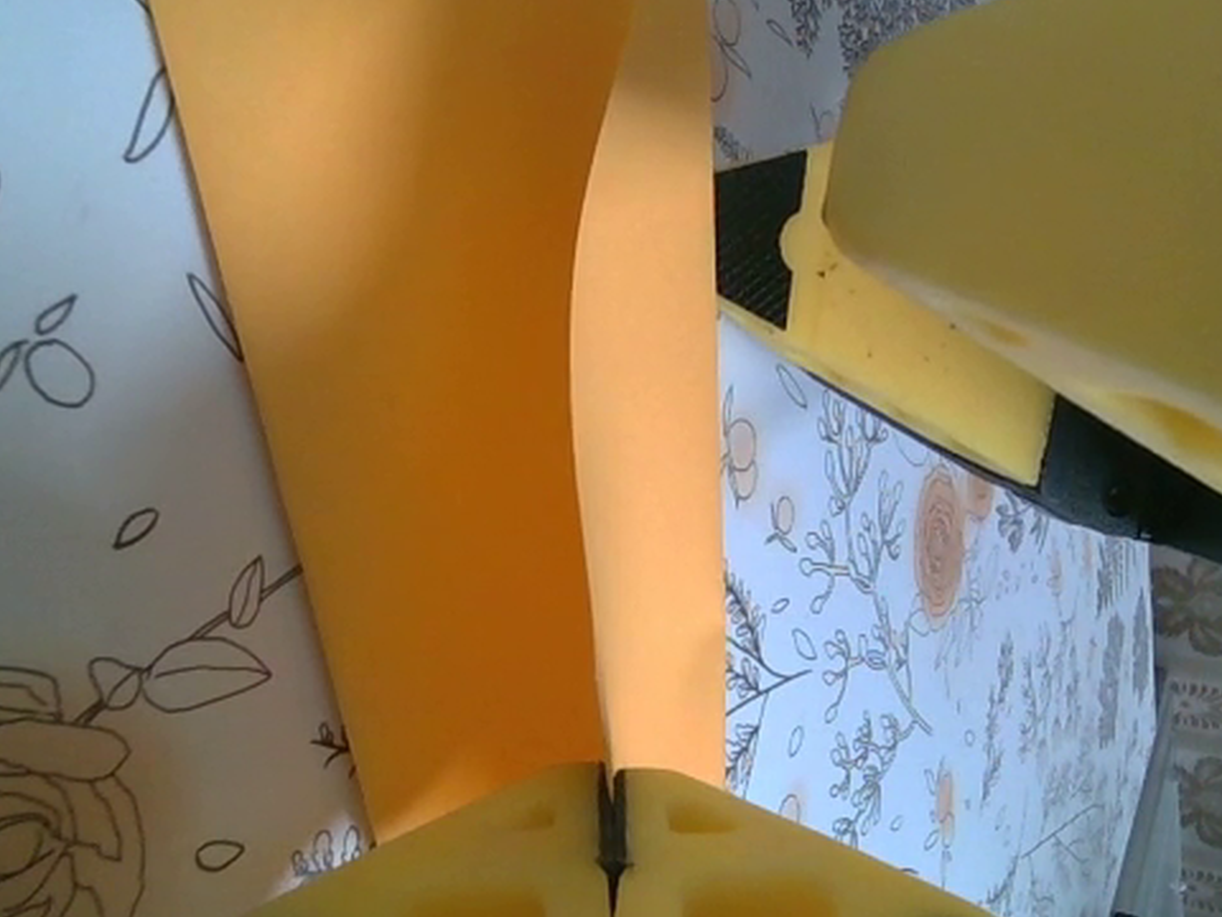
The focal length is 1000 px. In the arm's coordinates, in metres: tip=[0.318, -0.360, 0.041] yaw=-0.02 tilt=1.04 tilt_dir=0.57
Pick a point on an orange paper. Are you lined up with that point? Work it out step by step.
Orange paper: pixel (406, 52)
Where the gripper would land if lowered straight down: (516, 798)
Offset right in the picture ≈ -0.014 m
Offset up in the picture ≈ 0.072 m
Picture right, in the arm's axes = (cos(yaw), sin(yaw)) = (cos(-0.02), sin(-0.02)) = (1.000, -0.020)
Picture up, in the arm's axes = (-sin(yaw), cos(yaw)) = (0.020, 1.000)
Move = offset right * picture right + offset up * picture up = -0.014 * (1.000, -0.020) + 0.072 * (0.020, 1.000) = (-0.013, 0.072) m
Target = tip + move = (0.318, -0.360) + (-0.013, 0.072) = (0.305, -0.288) m
Distance to move = sqrt((-0.013)^2 + 0.072^2) = 0.073 m
Lined up (within 0.02 m)? 0.073 >= 0.02, so no
